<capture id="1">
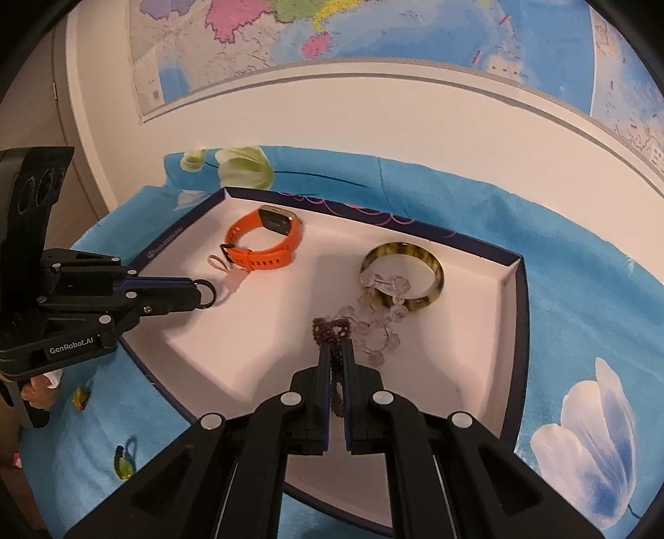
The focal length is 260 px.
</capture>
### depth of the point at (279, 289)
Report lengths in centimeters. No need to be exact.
around 18 cm

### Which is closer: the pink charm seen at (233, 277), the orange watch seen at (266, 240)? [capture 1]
the pink charm

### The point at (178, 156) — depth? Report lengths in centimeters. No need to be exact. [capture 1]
around 38 cm

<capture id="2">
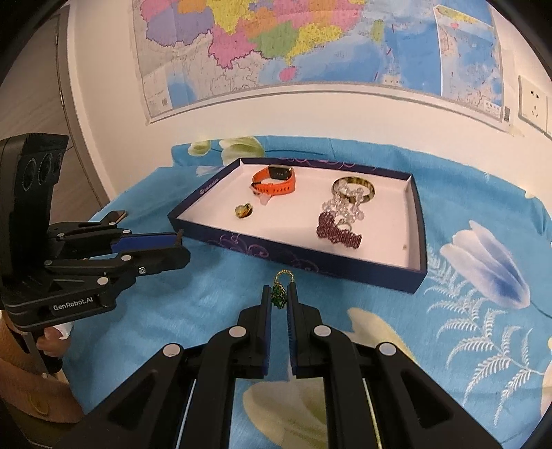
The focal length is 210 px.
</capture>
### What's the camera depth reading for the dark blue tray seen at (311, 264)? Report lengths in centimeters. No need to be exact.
around 19 cm

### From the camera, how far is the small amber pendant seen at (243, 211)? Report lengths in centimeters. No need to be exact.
around 27 cm

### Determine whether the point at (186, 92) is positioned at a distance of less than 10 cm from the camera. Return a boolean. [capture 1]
false

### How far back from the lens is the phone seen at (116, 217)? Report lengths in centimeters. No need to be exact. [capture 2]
around 33 cm

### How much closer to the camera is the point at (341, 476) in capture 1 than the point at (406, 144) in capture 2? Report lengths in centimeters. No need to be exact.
20 cm

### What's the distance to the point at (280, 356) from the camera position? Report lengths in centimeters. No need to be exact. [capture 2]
around 14 cm

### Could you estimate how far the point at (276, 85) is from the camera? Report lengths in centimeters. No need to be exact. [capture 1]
around 23 cm

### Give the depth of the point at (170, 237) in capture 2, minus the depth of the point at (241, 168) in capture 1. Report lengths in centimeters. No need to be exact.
-16 cm

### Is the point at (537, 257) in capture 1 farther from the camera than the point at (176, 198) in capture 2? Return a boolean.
false

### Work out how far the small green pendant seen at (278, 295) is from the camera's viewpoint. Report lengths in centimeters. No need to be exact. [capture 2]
around 13 cm

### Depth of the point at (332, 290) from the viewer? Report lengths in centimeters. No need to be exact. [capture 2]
around 18 cm

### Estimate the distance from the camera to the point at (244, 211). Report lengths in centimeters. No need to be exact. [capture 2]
around 27 cm

